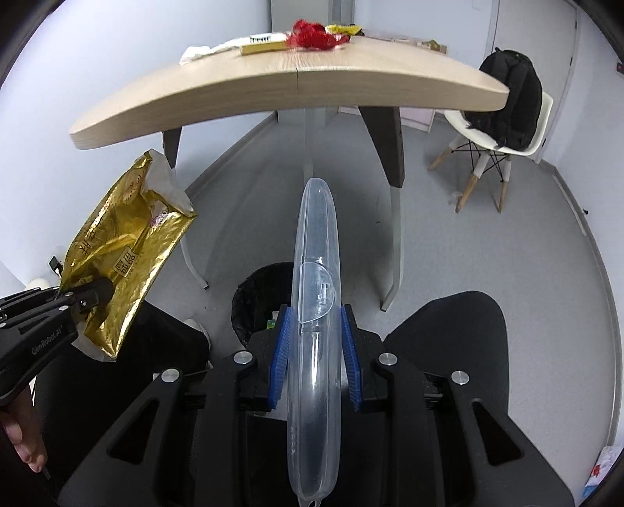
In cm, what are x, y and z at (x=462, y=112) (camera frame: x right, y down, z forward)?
(73.5, -71.8, 89.7)

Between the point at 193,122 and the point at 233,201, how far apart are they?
1069 mm

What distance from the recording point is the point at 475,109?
0.451 ft

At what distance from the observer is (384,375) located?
0.069 metres

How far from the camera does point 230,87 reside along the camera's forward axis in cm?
9.7

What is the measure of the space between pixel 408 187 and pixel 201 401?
51.06 inches

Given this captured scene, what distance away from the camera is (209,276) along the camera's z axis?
0.858 m

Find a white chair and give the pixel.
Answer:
(545, 122)

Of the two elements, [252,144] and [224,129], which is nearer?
[224,129]

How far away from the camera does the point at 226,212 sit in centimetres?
106.0

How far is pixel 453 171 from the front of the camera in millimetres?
1310

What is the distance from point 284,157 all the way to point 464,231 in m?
1.064

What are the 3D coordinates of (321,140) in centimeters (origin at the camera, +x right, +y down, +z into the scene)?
(2.2, -73.7, 145.4)

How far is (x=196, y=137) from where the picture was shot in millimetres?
1010

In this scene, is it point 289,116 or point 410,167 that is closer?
point 410,167

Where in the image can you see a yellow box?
(264, 47)

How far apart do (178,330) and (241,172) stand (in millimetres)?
1013

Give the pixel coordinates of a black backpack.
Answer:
[511, 105]

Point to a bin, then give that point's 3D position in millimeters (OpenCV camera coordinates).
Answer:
(261, 300), at (-152, 125, 626)

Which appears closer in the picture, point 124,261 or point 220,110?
point 220,110

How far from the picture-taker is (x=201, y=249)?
0.935 m

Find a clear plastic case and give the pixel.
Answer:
(316,296)

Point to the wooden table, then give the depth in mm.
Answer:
[296, 89], 103 mm
